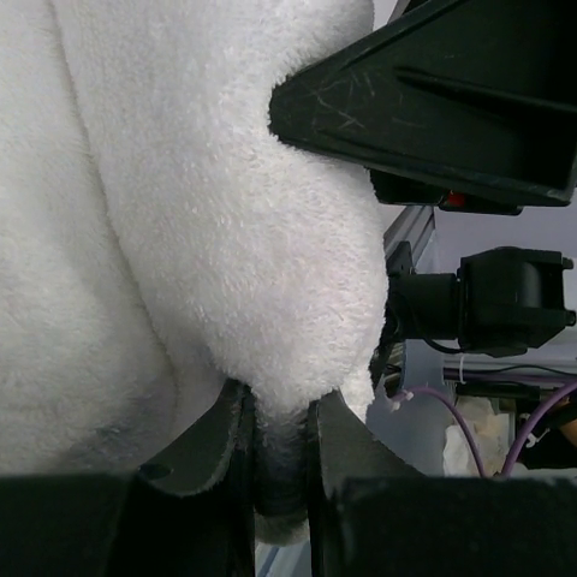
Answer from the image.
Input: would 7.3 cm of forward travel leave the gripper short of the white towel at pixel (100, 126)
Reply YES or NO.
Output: NO
